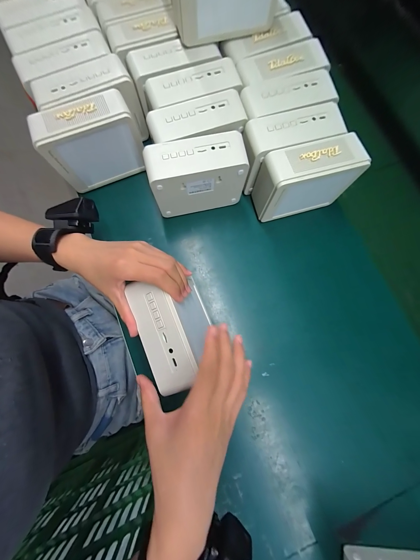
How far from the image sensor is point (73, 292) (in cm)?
40.1

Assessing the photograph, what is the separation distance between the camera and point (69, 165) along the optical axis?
1.016 ft

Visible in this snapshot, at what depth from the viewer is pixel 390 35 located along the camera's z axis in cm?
46.3

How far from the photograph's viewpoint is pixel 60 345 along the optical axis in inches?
11.89

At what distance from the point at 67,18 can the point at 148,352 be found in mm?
504

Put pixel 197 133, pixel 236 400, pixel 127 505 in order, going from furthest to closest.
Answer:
pixel 127 505, pixel 197 133, pixel 236 400

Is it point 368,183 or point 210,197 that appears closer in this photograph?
point 210,197

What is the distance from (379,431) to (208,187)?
449mm

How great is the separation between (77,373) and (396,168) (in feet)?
2.26

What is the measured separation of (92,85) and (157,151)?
15.1 cm

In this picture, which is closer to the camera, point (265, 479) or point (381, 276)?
point (265, 479)

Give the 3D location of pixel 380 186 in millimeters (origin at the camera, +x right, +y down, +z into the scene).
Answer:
(331, -182, 392)

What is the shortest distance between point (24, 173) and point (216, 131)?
163.6cm

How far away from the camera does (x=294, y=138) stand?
27.7 centimetres

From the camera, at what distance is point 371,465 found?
0.29m

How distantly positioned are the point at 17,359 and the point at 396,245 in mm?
580

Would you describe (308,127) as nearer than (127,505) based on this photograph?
Yes

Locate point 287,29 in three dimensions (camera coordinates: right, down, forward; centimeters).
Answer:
(11.8, -38.2, 30.8)

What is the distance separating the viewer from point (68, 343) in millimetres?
317

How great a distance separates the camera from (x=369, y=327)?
0.38 metres

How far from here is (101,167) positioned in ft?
1.11

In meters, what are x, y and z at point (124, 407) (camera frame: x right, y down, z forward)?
(-0.167, 0.250, 0.396)

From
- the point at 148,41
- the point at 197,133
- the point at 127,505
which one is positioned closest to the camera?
the point at 197,133
